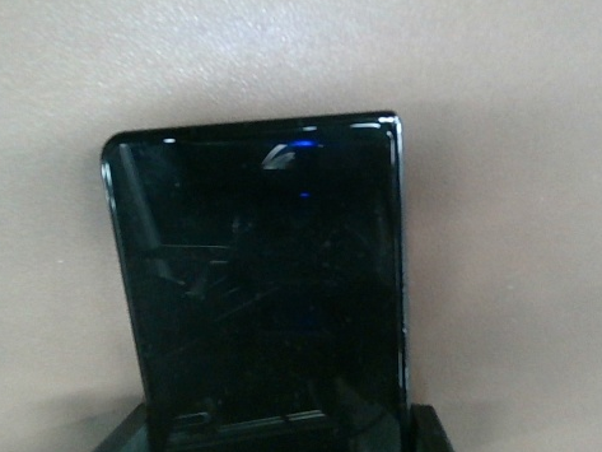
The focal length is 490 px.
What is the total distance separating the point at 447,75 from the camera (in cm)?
12.0

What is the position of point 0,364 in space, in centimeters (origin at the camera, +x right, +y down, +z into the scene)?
(-8.3, 3.8, 13.7)

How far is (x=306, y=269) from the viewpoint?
11.5 centimetres

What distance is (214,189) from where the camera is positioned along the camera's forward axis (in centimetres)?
11.1

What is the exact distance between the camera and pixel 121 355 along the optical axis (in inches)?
5.39

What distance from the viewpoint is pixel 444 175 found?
126mm

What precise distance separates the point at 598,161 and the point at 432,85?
0.05 metres

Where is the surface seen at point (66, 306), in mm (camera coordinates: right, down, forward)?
(-63, 22, 133)

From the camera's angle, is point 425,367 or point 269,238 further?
point 425,367

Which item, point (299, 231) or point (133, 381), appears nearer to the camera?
point (299, 231)

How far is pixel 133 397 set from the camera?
0.459 ft

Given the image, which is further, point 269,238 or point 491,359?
point 491,359

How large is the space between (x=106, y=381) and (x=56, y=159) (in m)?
0.06

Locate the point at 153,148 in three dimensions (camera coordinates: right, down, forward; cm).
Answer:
(-3.2, -1.7, 11.0)

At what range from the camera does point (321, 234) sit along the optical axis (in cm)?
11.3

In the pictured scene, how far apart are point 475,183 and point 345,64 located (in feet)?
0.15

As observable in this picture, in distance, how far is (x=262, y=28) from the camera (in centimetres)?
11.8

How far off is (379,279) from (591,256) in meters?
0.06

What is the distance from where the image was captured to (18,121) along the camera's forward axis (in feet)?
0.40

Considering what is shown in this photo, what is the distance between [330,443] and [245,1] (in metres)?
0.11
